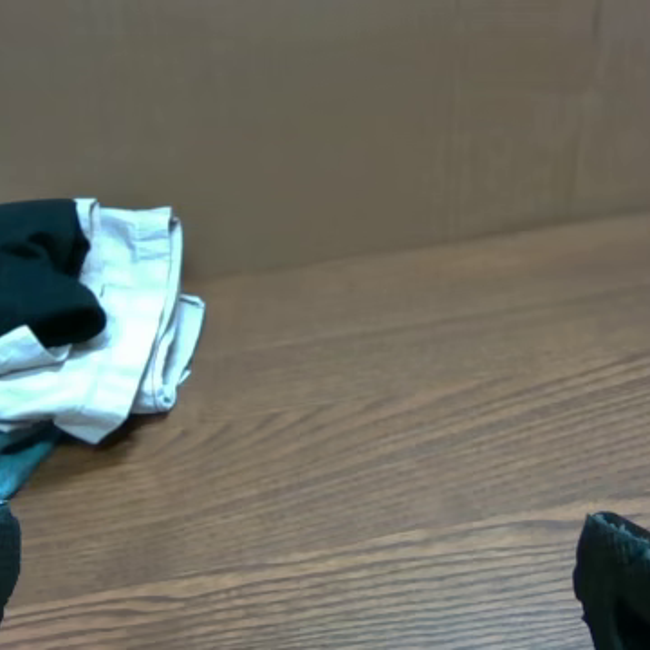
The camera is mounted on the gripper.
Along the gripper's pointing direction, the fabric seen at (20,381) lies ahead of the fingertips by 22.0 centimeters.
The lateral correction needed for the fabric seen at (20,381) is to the left.
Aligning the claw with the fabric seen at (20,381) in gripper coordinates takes 16.3 centimeters to the left and 10.7 centimeters down.
